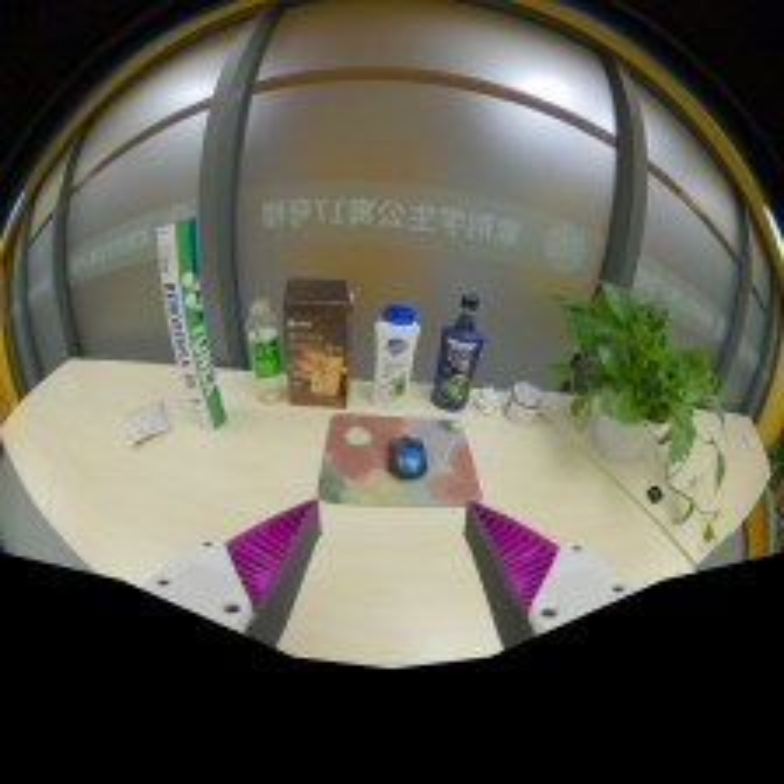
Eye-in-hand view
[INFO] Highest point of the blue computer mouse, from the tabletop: 4.1cm
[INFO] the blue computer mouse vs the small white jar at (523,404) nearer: the blue computer mouse
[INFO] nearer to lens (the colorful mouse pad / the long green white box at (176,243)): the long green white box
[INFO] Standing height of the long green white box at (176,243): 37.3cm
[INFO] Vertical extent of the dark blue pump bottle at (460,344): 18.3cm
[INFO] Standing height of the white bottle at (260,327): 20.6cm
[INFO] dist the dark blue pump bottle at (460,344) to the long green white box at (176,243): 50.9cm
